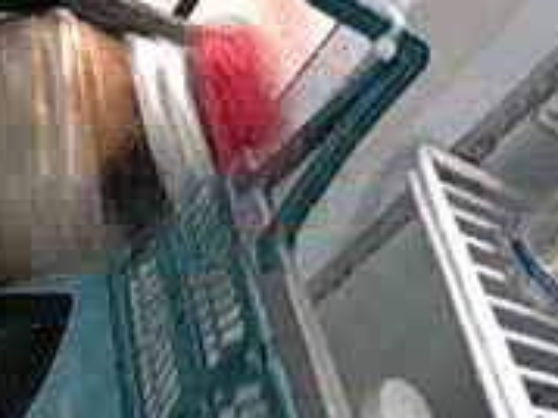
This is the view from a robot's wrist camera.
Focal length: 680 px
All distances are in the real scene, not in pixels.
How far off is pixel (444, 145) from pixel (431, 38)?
6.8 centimeters
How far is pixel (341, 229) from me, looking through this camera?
41.0 centimeters
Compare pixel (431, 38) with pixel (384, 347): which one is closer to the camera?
Pixel (431, 38)
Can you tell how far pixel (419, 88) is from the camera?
33.6 centimeters
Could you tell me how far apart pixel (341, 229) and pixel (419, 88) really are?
10.9 centimeters
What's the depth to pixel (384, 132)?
35.4 centimeters
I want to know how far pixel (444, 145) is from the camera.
36.4 centimeters
